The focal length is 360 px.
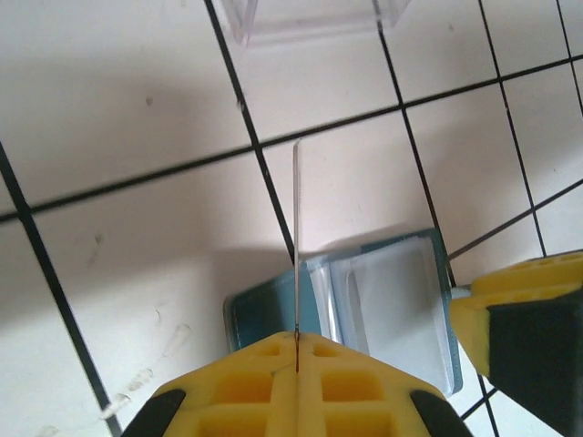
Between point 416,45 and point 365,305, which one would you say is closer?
point 365,305

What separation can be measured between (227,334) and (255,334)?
1.3cm

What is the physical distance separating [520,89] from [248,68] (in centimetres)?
21.8

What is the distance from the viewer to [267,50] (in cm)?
18.1

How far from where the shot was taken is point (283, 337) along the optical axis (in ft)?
0.284

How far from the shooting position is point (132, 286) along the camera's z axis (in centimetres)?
15.0

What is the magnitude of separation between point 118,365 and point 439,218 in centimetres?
19.4

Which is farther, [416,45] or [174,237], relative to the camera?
[416,45]

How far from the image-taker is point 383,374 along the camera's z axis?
0.227 ft

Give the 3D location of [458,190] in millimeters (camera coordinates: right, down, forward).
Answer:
(111, -20, 237)

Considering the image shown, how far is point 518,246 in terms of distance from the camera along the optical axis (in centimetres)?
26.2

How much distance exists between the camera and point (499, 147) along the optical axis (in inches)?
10.11

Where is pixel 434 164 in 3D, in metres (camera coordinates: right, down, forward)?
(0.092, -0.036, 0.228)

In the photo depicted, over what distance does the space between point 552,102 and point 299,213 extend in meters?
0.249

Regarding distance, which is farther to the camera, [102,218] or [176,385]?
[102,218]

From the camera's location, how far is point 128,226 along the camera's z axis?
151 mm

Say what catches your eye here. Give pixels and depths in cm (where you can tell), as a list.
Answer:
- credit card [296, 246]
- card holder [392, 300]: 19.7 cm

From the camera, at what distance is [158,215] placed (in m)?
0.156
